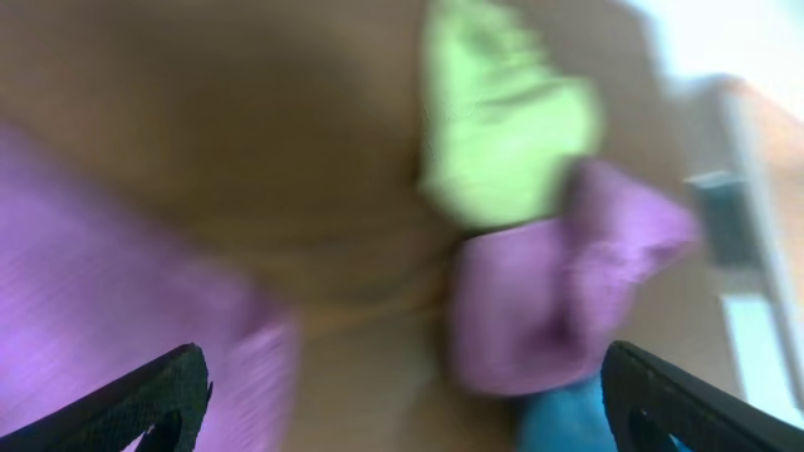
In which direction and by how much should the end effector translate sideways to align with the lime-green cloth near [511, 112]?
That's 7.9cm right.
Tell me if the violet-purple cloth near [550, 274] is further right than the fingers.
Yes
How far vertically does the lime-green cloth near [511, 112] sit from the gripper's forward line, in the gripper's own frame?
2.3cm up relative to the gripper axis.
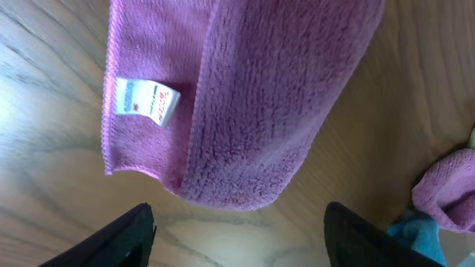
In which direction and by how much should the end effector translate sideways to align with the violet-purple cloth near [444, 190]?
That's 27.0cm right.
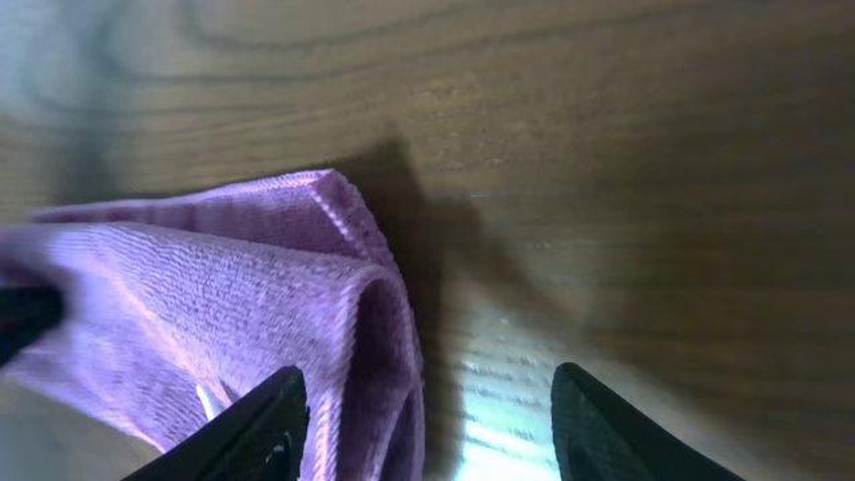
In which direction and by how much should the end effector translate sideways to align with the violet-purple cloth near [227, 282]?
That's 6.3cm left.
